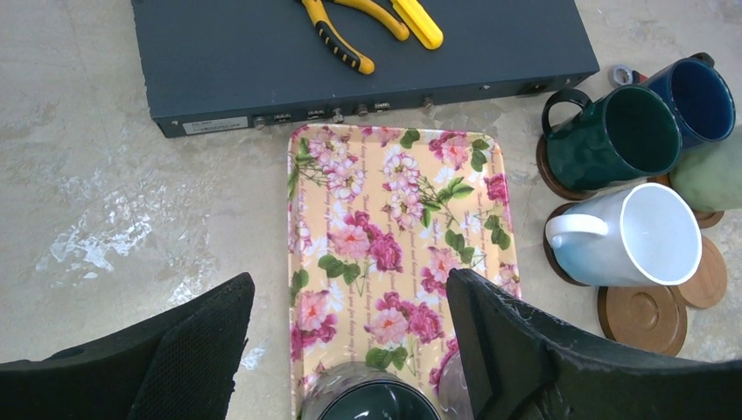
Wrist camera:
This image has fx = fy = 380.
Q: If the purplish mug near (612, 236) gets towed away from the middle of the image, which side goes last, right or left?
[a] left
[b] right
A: [a] left
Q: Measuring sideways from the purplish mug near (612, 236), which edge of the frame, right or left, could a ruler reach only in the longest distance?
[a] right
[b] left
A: [b] left
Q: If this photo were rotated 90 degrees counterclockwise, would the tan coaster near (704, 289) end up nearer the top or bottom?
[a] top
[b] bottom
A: [a] top
